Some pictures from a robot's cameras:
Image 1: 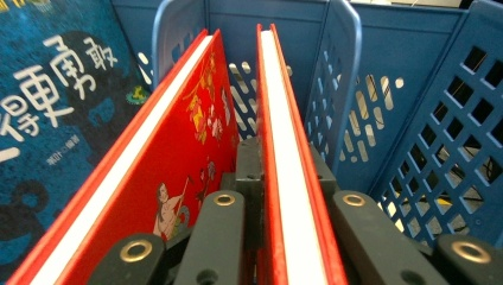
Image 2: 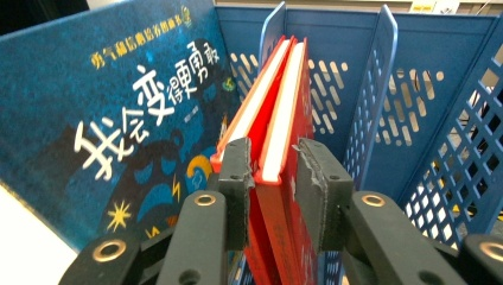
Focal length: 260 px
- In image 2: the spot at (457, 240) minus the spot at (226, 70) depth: -7.5 centimeters
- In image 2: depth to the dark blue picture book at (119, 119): 15.1 centimeters
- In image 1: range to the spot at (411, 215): 19.1 centimeters
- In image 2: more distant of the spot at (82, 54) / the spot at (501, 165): the spot at (501, 165)
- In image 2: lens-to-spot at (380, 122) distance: 27.4 centimeters
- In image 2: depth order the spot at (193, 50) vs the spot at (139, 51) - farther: the spot at (193, 50)
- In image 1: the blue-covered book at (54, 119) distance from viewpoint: 13.4 centimeters
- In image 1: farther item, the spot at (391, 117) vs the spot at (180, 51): the spot at (391, 117)
